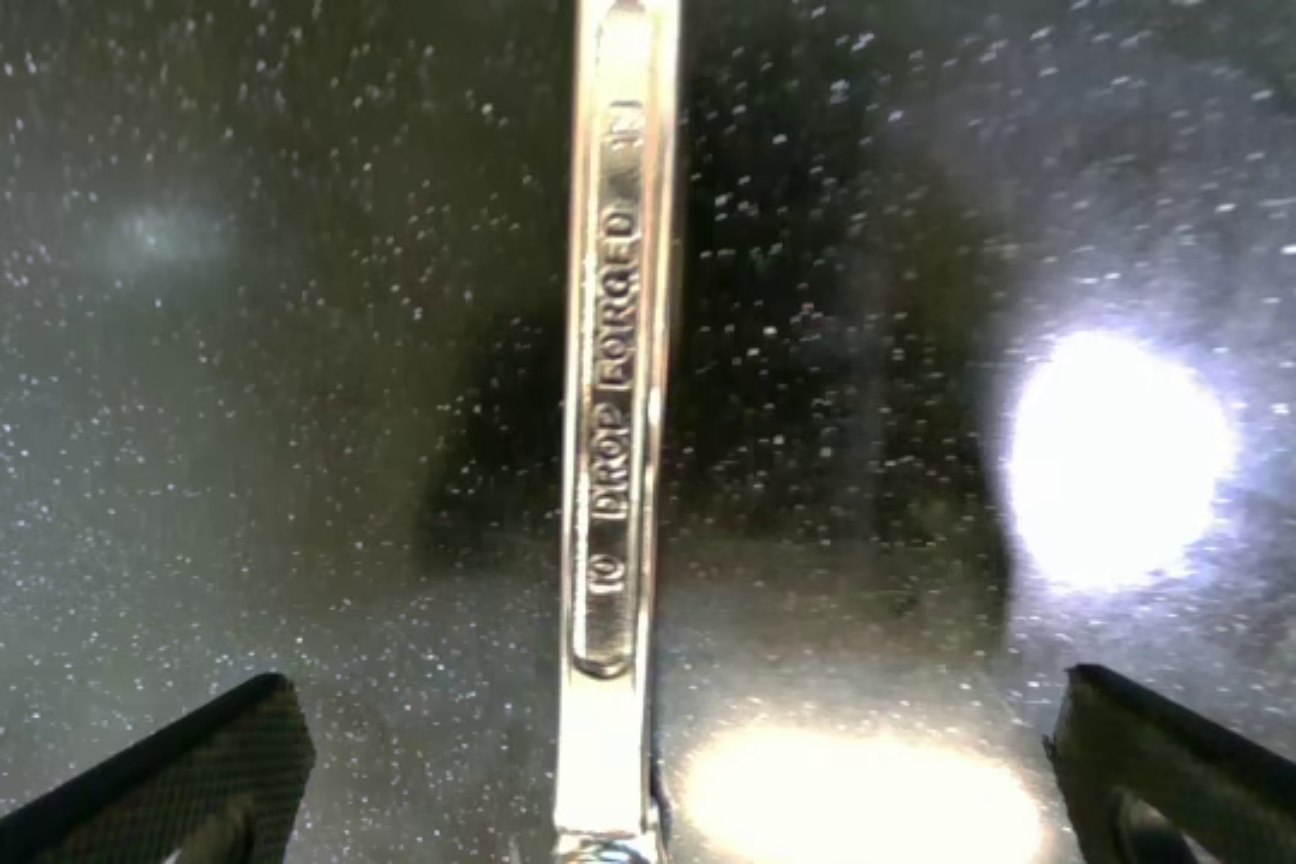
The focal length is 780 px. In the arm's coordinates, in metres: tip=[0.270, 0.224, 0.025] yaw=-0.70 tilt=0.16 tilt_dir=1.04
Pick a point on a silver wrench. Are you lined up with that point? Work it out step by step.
Silver wrench: pixel (608, 411)
Going straight down, the gripper lands at: (675, 623)
Offset right in the picture ≈ -0.009 m
Offset up in the picture ≈ 0.033 m
Picture right, in the arm's axes = (cos(yaw), sin(yaw)) = (cos(-0.70), sin(-0.70)) = (0.765, -0.644)
Picture up, in the arm's axes = (-sin(yaw), cos(yaw)) = (0.644, 0.765)
Move = offset right * picture right + offset up * picture up = -0.009 * (0.765, -0.644) + 0.033 * (0.644, 0.765) = (0.014, 0.031) m
New position = tip + move = (0.270, 0.224) + (0.014, 0.031) = (0.284, 0.255) m
Distance to move = sqrt(0.014^2 + 0.031^2) = 0.034 m
Lined up (within 0.02 m)? 0.034 >= 0.02, so no
